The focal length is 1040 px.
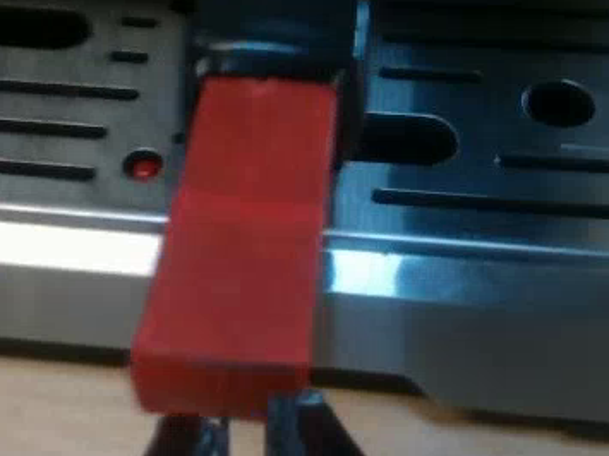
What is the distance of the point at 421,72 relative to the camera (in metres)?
0.306

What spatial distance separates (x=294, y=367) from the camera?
122mm

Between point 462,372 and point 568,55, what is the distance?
0.101 metres

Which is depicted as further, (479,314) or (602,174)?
(602,174)

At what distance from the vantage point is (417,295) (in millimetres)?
259

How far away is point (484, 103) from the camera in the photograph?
0.297 m

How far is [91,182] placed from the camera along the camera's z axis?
0.274 metres

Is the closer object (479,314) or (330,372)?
(479,314)

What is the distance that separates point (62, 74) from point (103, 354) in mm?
83

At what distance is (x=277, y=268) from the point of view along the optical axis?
0.130 meters

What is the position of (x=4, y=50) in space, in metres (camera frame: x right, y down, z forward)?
(-0.089, -0.053, 0.305)

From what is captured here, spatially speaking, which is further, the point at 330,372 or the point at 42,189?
the point at 330,372

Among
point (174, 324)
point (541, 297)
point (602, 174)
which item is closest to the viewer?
point (174, 324)

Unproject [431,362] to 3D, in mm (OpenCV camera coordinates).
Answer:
(32, 35, 272)

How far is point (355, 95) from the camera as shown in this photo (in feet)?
0.503

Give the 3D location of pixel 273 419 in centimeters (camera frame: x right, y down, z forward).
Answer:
(-0.3, 2.0, 10.7)

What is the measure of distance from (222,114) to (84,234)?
0.128 meters

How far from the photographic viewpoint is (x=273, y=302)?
126 mm

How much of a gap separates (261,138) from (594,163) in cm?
16.4

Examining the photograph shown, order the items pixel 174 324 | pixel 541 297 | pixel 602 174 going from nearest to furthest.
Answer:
pixel 174 324 < pixel 541 297 < pixel 602 174

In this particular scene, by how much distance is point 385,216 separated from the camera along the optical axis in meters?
0.269

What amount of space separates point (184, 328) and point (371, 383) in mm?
186
